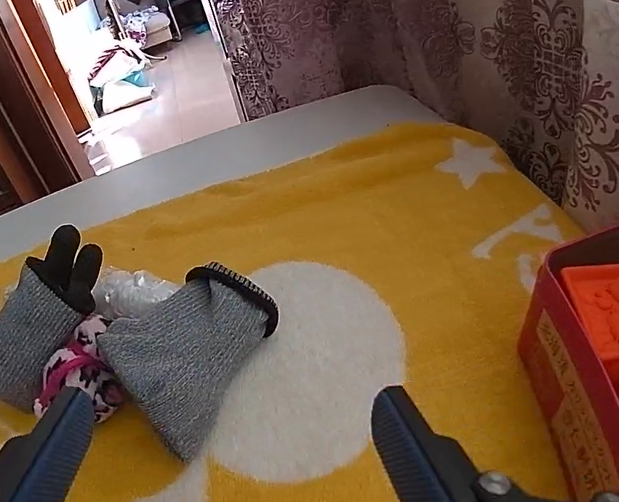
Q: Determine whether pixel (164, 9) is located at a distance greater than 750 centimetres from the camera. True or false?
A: False.
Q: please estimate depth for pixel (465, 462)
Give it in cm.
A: About 8.2 centimetres.
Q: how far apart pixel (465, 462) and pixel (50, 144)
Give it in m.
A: About 1.808 metres.
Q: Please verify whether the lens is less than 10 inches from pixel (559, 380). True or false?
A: True.
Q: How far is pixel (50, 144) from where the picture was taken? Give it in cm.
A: About 149.6 centimetres.
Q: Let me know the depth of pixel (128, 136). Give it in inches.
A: About 95.5 inches.
